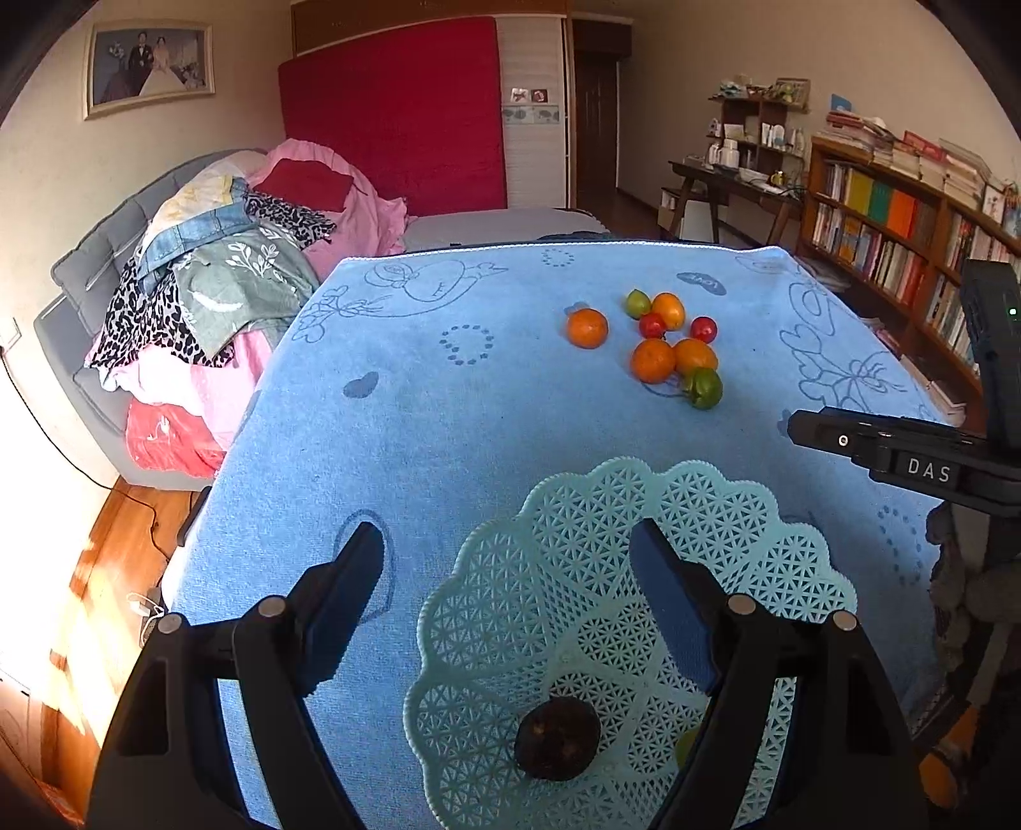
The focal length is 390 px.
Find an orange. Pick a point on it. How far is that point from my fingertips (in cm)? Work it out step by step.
Where the fingertips would meet: pixel (506, 524), depth ≈ 13.1 cm
Orange: pixel (586, 327), depth ≈ 34.6 cm
Ahead = object depth - fingertip depth = 34.6 - 13.1 = 21.5 cm
Right of the fingertips ≈ 7.3 cm
Down from the fingertips ≈ -12.1 cm
Total distance = sqrt(ahead^2 + right^2 + down^2) = sqrt(21.5^2 + 7.3^2 + (-12.1)^2) = 25.7 cm
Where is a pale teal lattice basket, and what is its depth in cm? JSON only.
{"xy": [540, 612], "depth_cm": 18.0}
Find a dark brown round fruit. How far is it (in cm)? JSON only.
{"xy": [558, 736], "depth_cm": 12.2}
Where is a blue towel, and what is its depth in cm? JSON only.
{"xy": [427, 387], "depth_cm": 32.2}
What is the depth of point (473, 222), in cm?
191.9
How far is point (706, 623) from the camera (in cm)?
6.6
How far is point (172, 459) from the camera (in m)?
0.965
